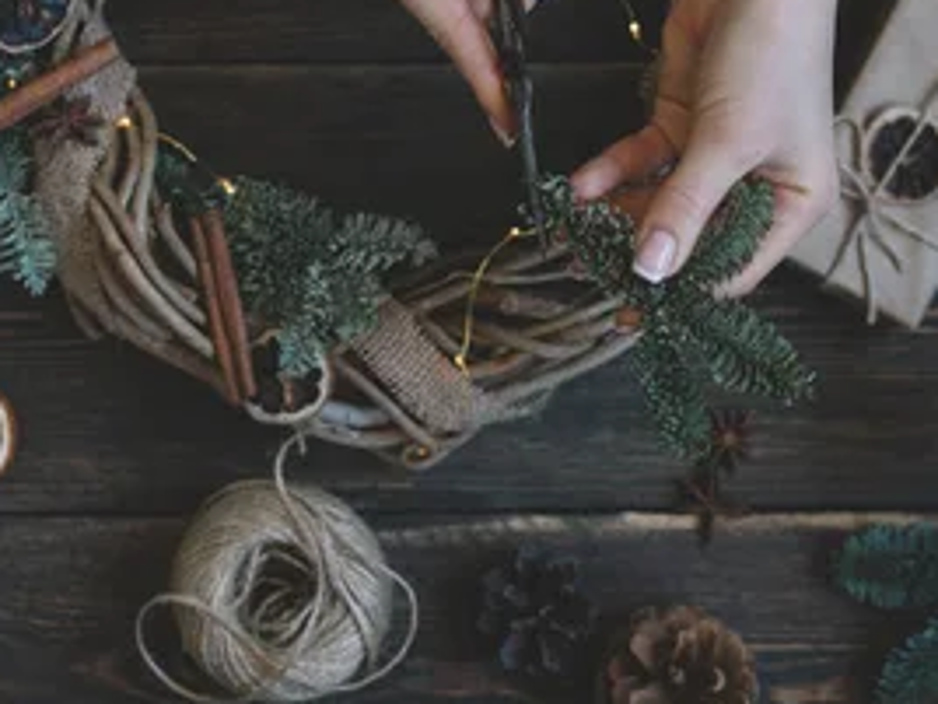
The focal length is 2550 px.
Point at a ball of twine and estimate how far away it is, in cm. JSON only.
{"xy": [281, 597], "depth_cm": 103.7}
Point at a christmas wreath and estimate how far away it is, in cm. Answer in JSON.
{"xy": [243, 236], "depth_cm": 100.3}
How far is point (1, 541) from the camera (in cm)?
107.8
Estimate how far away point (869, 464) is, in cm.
106.8
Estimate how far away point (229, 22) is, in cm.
108.6
